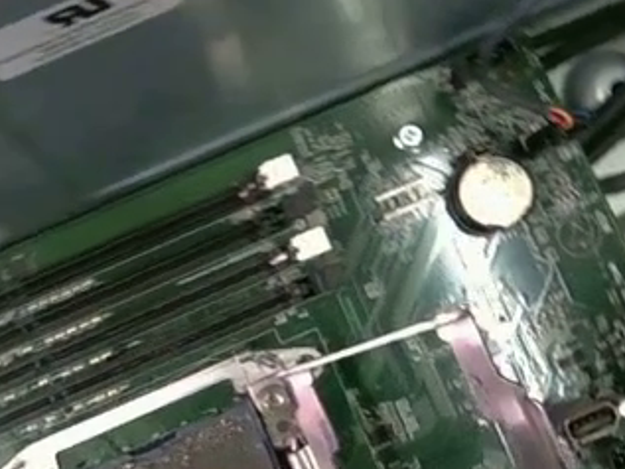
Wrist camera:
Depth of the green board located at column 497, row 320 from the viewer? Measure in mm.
Its depth is about 225 millimetres.
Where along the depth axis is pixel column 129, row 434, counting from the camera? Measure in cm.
I'd say 20.6 centimetres.
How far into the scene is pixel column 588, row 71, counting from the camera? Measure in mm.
About 254 millimetres.
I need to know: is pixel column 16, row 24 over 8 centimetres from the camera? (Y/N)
Y
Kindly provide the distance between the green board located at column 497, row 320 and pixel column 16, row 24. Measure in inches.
I get 6.4 inches.
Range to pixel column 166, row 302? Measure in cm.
It's about 20.9 centimetres away.
